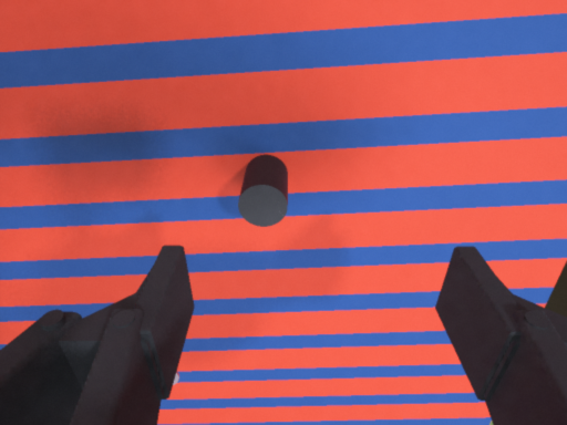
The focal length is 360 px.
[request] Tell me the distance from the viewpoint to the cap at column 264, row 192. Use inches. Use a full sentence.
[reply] The cap at column 264, row 192 has a depth from the camera of 5.3 in.
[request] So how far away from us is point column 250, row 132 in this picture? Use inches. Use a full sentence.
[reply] In this image, the depth of point column 250, row 132 is roughly 5.9 in.
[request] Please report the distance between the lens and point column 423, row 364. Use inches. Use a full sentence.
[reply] Point column 423, row 364 lies at roughly 9.2 in from the camera.
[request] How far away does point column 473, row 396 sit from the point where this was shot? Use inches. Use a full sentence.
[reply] Along the camera's viewing axis, point column 473, row 396 is 10.0 in out.
